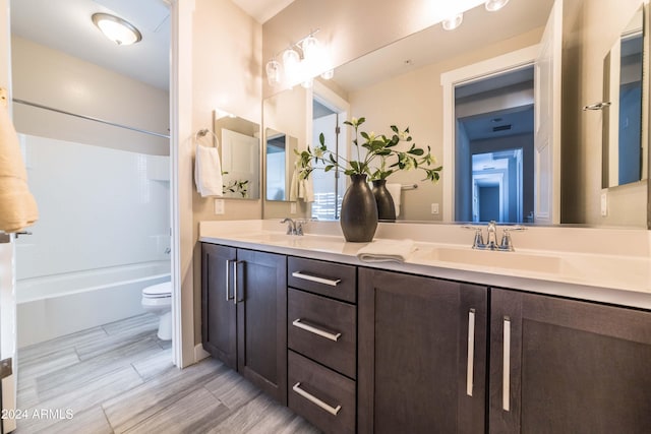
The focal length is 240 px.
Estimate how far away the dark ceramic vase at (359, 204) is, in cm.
124.0
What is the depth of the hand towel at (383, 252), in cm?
85.5
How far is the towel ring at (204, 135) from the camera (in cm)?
162.6
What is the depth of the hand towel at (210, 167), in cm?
156.1
